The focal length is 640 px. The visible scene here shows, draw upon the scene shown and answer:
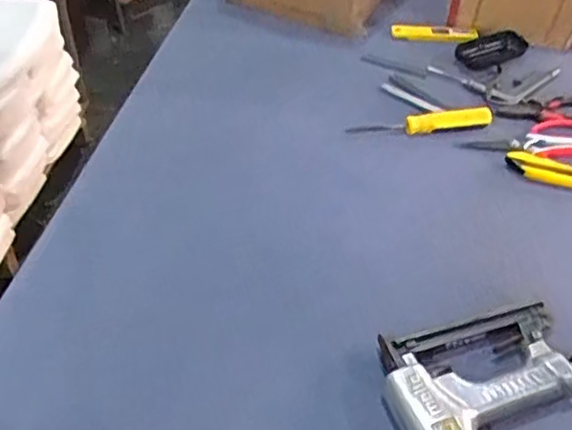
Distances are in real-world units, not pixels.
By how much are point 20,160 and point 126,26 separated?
0.92m

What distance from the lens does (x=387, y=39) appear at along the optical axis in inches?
39.62

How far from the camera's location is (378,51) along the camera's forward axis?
97.3 centimetres

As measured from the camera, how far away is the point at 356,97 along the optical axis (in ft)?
2.98

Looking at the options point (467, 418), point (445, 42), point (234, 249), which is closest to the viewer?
point (467, 418)

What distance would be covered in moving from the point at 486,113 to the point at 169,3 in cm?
183.4

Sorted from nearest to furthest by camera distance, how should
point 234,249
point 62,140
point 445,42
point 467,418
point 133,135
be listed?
point 467,418
point 234,249
point 133,135
point 445,42
point 62,140

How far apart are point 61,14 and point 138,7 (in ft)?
1.71

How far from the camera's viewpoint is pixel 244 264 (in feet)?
2.48

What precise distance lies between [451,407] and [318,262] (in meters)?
0.24

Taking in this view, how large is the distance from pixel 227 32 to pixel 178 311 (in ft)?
1.58

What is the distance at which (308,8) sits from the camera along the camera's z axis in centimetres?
94.9

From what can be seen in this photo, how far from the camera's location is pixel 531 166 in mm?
814

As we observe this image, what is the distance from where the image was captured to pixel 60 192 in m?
1.76

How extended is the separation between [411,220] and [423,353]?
0.20 metres

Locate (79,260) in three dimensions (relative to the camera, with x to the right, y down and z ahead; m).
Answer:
(-0.235, 0.052, 0.721)

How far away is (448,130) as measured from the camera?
85.4 centimetres

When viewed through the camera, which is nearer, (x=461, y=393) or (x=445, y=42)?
(x=461, y=393)

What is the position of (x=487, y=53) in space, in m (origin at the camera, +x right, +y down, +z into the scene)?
(0.301, -0.242, 0.972)

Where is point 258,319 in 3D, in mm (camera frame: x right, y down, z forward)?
(-30, 115, 707)

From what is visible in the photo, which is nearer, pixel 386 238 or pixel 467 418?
pixel 467 418

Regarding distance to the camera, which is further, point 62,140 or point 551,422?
point 62,140

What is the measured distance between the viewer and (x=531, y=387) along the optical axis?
0.60 metres
